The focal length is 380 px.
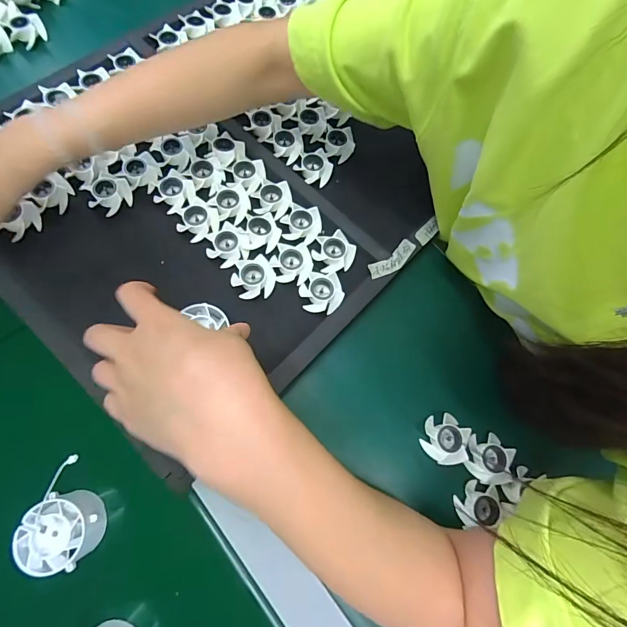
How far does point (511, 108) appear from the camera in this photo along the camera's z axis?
0.217m

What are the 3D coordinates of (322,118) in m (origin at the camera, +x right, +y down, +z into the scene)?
(0.011, -0.224, 0.422)

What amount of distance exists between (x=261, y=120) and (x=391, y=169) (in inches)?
6.22

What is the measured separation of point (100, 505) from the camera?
1.064ft

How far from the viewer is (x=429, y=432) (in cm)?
34.5

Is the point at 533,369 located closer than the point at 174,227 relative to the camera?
Yes

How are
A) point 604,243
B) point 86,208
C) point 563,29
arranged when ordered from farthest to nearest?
point 86,208, point 604,243, point 563,29

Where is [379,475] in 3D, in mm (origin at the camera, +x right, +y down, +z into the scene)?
(62, 148, 359)

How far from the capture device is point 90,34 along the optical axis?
0.478 meters

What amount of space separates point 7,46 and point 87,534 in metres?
0.538

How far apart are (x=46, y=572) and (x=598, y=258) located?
0.431m

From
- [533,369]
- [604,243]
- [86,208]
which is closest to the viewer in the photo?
[604,243]

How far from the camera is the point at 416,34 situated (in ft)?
0.749

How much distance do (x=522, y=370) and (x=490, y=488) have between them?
4.49 inches

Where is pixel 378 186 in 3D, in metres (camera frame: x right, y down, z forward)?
(0.073, -0.144, 0.419)

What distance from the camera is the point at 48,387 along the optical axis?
38.1cm

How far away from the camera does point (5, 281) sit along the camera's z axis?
0.333 meters

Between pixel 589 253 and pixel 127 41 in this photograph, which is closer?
pixel 589 253

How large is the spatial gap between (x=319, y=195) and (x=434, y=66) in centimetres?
18.5

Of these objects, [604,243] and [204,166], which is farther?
[204,166]

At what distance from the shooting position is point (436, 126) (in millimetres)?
280

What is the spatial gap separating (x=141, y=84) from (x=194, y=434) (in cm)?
26.9

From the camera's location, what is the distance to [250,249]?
380mm
